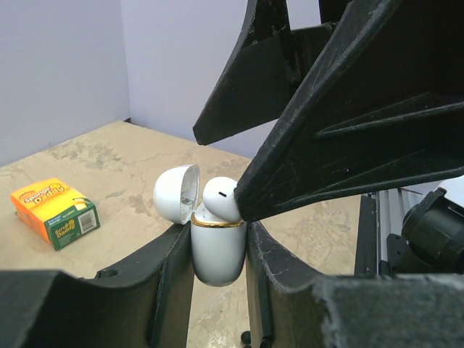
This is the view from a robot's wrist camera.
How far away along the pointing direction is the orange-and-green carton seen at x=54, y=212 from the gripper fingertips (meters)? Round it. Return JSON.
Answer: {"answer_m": 0.16}
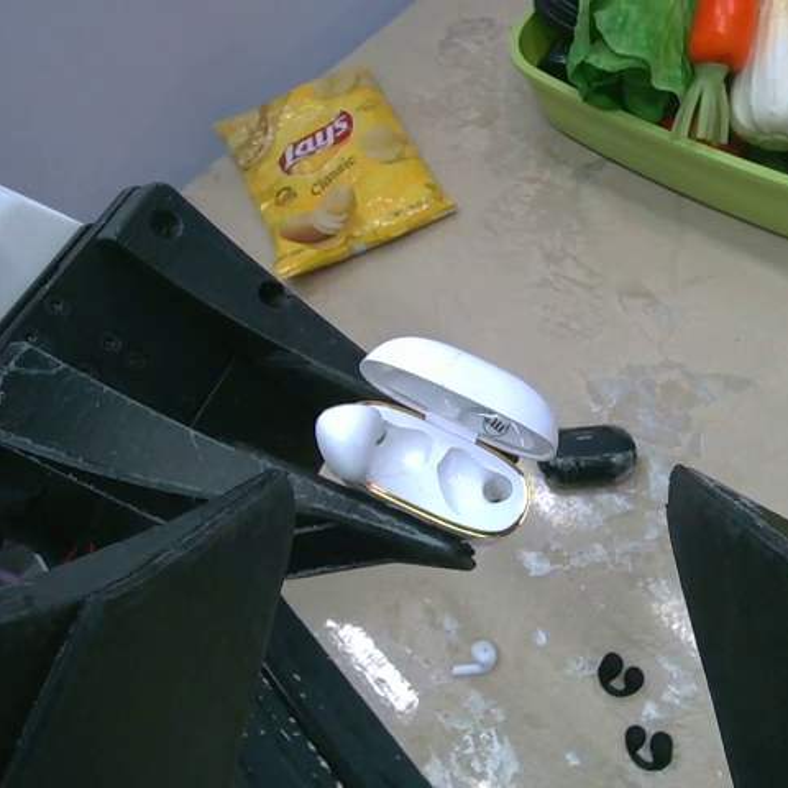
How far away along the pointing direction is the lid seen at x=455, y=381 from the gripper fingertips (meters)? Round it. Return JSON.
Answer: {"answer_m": 0.02}
